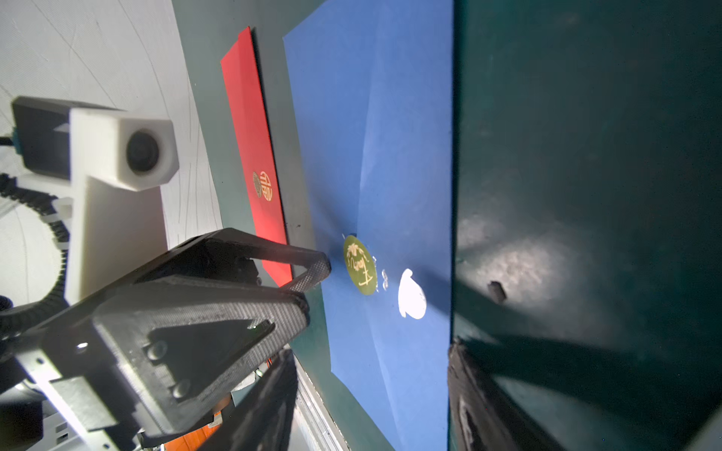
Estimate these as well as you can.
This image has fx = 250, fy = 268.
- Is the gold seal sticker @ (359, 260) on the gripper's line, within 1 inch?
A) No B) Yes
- B
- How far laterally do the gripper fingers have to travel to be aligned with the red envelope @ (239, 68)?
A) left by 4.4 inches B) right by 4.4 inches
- A
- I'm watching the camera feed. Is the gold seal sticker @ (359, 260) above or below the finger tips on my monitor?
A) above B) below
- A
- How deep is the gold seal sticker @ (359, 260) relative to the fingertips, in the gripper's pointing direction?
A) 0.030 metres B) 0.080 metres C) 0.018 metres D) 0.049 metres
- D
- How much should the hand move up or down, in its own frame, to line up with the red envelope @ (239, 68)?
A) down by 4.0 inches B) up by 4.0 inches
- B
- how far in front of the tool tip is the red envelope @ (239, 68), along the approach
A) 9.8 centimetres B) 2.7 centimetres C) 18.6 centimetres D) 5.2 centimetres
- C
